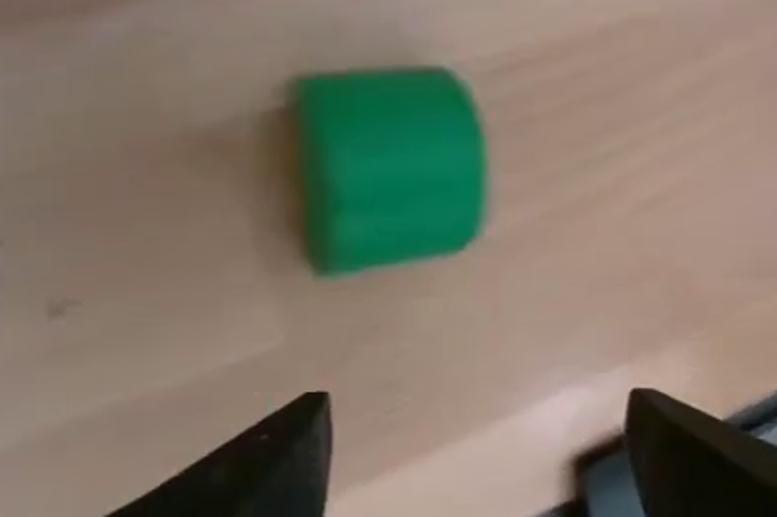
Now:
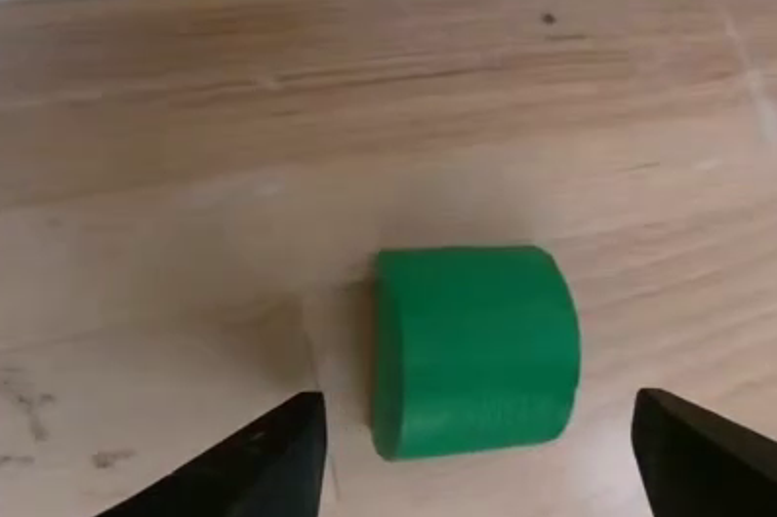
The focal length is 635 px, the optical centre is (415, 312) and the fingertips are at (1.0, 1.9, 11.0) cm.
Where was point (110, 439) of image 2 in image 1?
[59, 285]
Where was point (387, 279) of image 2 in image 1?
[307, 105]
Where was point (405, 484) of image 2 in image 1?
[341, 308]
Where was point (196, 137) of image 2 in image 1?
out of view
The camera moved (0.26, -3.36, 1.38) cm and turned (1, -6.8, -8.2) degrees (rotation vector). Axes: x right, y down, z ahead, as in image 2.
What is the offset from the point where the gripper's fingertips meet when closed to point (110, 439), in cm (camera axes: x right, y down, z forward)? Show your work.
In image 1: (59, 285)
Lens distortion: small
Corrected for the turn = (59, 285) rotated by (-1, 6.8, 8.2) degrees = (159, 255)
Shift in y = 255 - 439 = -184 px
Pixels from centre = 255 - 312 = -57 px
Depth = (focal length * move down - pixels from centre * move ahead) / shift = (635 * (-3.36) - (-57) * 1.38) / (-184) = (-2133.6 - (-78.66)) / (-184) = -2054.94 / (-184) = 11.2 cm
Right of the camera = (x - centre x) * depth / focal length = (110 - 415) * 11.2 / 635 = -5.4 cm
Down from the camera = (y - centre y) * depth / focal length = (439 - 312) * 11.2 / 635 = 2.2 cm
From the fingertips = (right, down, depth) - fingertips = (-5.4, 2.2, 11.2) - (1.0, 1.9, 11.0) = (-6.4, 0.3, 0.2) cm
Between the fingers? no
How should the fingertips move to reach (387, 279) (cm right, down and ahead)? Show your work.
In image 1: (307, 105)
Lens distortion: small
Corrected for the turn = (307, 105) rotated by (-1, 6.8, 8.2) degrees = (413, 111)
Shift in y = 111 - 279 = -168 px
Pixels from centre = 111 - 312 = -201 px
Depth = (focal length * move down - pixels from centre * move ahead) / shift = (635 * (-3.36) - (-201) * 1.38) / (-168) = (-2133.6 - (-277.38)) / (-168) = -1856.22 / (-168) = 11.0 cm
Right of the camera = (x - centre x) * depth / focal length = (387 - 415) * 11.0 / 635 = -0.5 cm
Down from the camera = (y - centre y) * depth / focal length = (279 - 312) * 11.0 / 635 = -0.6 cm
From the fingertips = (right, down, depth) - fingertips = (-0.5, -0.6, 11.0) - (1.0, 1.9, 11.0) = (-1.5, -2.5, 0.0) cm
Between the fingers? no
